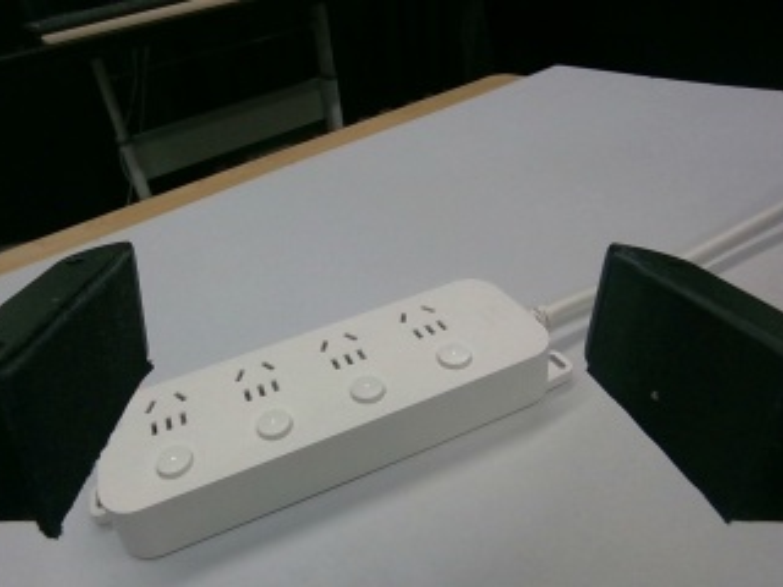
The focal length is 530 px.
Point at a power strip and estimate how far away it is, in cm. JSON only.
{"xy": [321, 397], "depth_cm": 23.2}
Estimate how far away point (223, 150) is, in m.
1.853
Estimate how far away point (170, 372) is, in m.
0.308
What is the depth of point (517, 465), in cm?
22.3
